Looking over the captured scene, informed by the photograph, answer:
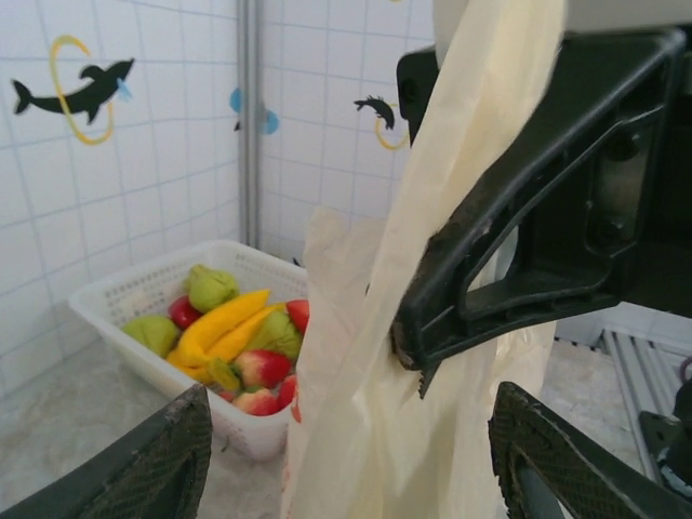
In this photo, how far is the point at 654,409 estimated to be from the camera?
1.925 ft

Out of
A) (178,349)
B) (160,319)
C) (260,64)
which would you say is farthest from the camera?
(260,64)

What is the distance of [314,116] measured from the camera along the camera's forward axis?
32.12 inches

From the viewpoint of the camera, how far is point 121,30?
55.9 centimetres

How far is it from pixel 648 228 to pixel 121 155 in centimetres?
65.8

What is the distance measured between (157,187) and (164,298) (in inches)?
7.40

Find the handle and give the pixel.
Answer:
(476, 130)

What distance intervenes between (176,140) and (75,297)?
0.311 metres

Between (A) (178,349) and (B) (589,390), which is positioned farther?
(B) (589,390)

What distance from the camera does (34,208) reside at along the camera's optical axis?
20.01 inches

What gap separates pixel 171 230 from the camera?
2.428 feet

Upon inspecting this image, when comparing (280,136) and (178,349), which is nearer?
(178,349)

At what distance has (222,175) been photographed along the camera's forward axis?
83.7cm

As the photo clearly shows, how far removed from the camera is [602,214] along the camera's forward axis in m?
0.100

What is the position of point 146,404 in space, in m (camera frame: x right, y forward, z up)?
(-0.241, 0.512, -0.174)

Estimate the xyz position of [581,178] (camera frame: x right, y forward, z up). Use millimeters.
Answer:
(55, 98, 19)

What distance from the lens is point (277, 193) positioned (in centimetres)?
91.0

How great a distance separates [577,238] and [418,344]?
0.054 metres
